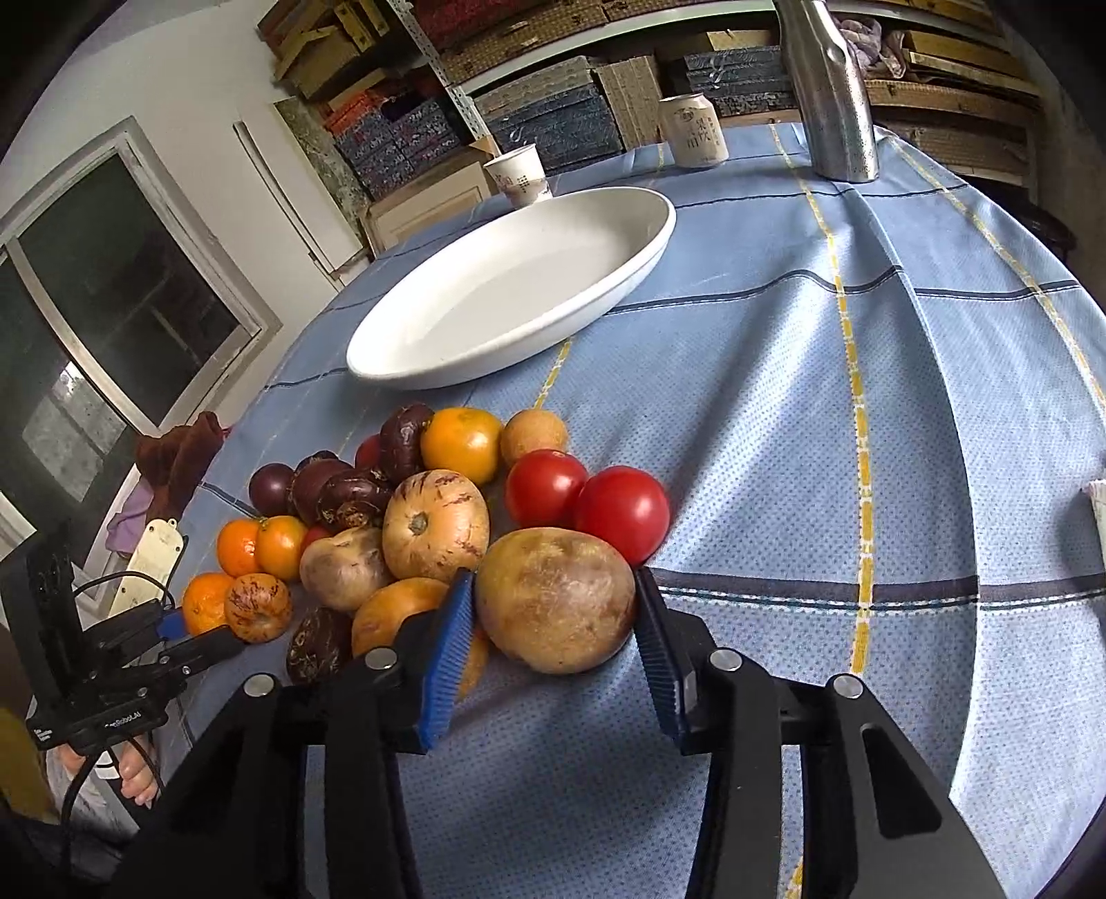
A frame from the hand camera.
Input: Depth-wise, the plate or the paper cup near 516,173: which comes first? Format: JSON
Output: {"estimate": "plate"}
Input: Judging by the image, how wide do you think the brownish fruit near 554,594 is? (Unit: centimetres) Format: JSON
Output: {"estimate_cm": 4.2}
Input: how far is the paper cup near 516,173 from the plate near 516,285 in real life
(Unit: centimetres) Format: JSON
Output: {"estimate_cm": 25.8}
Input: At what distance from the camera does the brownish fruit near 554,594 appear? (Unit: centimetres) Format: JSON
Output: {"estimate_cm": 9.9}
